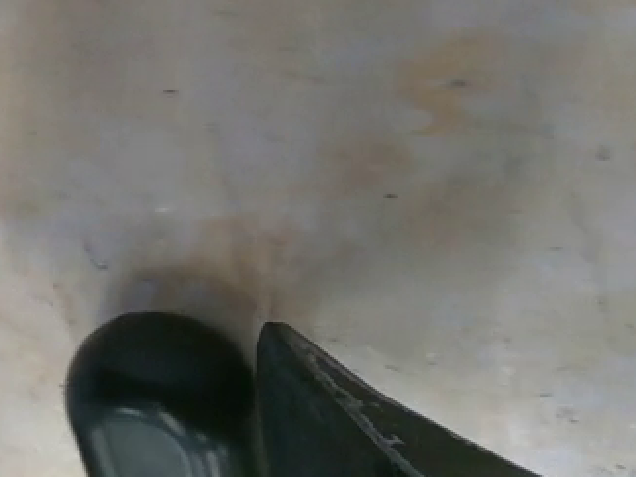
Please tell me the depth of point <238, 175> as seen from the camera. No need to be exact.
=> Looks like 0.14 meters.
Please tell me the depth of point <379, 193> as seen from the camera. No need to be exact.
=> Looks like 0.14 meters.
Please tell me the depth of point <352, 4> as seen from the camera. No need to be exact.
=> Looks like 0.12 meters.
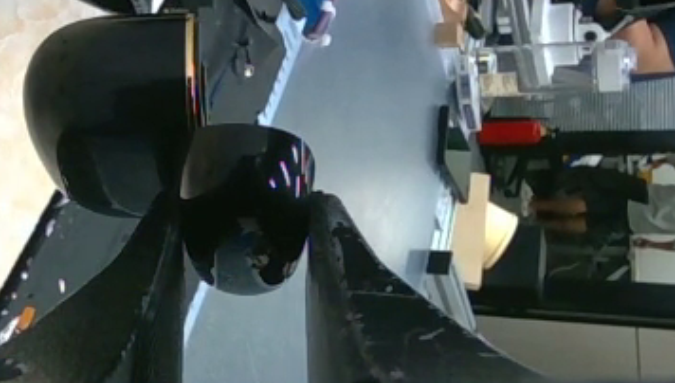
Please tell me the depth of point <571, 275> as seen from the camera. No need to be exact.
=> Looks like 4.50 meters.
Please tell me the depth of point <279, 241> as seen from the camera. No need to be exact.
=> Looks like 0.13 meters.
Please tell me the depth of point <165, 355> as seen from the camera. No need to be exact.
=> Looks like 0.10 meters.
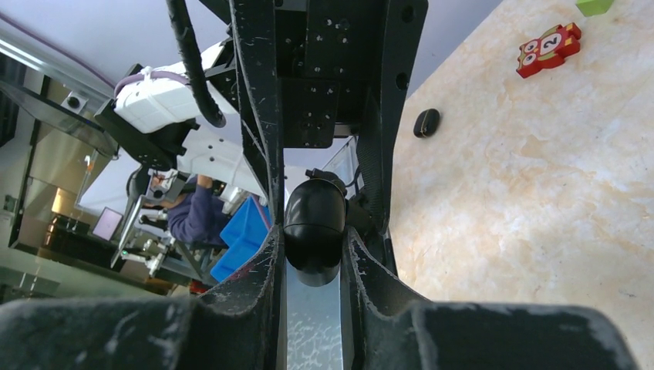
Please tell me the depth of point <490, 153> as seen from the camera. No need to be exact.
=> Looks like 0.45 meters.
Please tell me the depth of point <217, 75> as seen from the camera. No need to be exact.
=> Looks like 0.30 meters.
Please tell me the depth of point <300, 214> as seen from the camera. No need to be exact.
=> Looks like 0.14 meters.
